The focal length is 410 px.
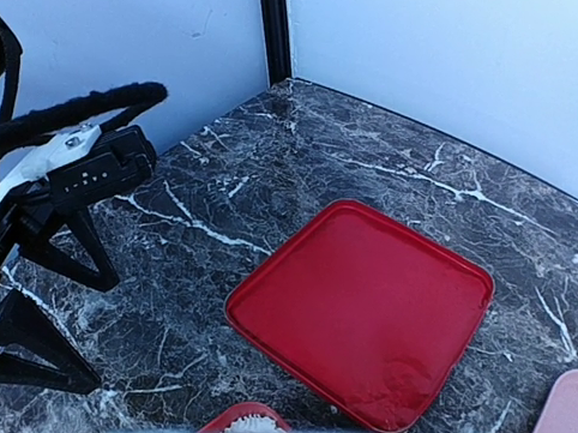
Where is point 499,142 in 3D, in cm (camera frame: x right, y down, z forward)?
(28.4, -10.2, 50.1)

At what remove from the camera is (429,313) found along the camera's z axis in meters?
0.33

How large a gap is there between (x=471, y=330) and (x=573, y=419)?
121mm

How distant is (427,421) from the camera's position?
0.27 m

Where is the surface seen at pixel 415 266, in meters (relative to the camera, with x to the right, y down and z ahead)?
(0.118, 0.045, 0.370)

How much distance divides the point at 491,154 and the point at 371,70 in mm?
211

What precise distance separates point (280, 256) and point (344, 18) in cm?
38.3

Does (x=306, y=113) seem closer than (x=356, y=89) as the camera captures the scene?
Yes

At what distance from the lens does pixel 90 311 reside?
1.141 ft

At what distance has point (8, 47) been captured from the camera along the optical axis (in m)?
0.17

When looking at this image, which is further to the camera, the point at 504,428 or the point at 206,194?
the point at 206,194

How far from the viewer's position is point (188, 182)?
47.3 cm

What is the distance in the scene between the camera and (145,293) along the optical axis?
0.36 meters

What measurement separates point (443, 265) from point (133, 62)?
433 millimetres

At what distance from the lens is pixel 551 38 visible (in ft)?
1.24

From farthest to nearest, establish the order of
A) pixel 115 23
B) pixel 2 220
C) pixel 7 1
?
pixel 115 23
pixel 7 1
pixel 2 220

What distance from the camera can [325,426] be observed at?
0.895 feet

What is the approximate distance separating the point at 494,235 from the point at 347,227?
6.28 inches

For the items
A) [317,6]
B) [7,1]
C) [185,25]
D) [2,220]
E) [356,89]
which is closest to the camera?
[2,220]

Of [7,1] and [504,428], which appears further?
[7,1]

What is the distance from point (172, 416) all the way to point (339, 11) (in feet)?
1.83

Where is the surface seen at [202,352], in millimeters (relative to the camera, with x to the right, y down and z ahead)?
(-70, 111, 319)

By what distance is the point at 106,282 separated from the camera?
10.63 inches
